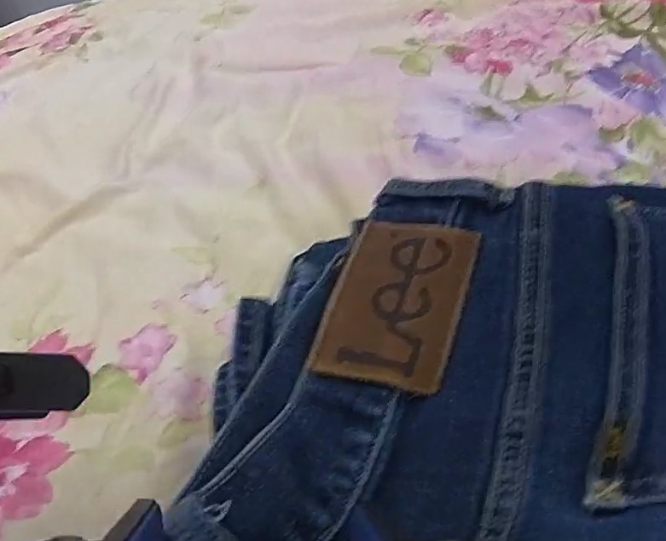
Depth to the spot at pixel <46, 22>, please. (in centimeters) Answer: 80.4cm
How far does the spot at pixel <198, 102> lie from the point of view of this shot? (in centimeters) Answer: 49.3cm
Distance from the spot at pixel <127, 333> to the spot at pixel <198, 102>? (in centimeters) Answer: 23.2cm
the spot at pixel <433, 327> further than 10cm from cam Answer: Yes
